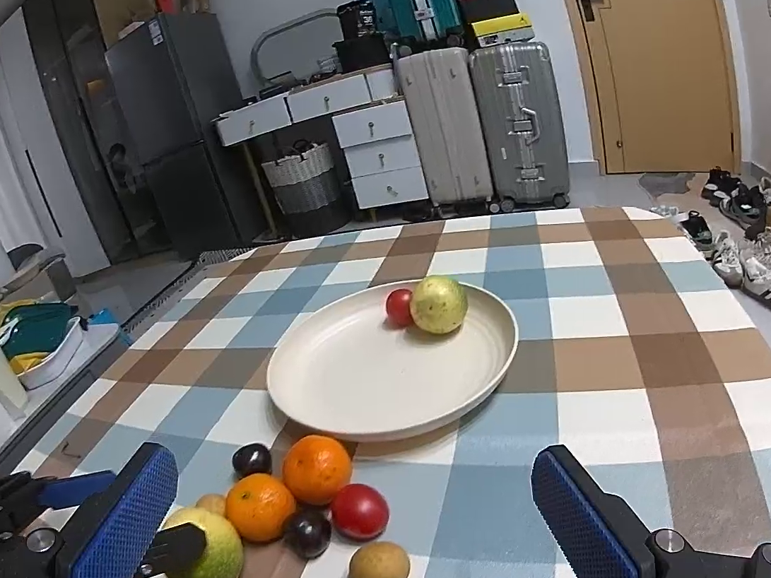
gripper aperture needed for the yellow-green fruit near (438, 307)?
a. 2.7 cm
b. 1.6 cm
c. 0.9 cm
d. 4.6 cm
d

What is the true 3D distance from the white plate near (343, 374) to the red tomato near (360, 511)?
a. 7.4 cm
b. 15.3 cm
b

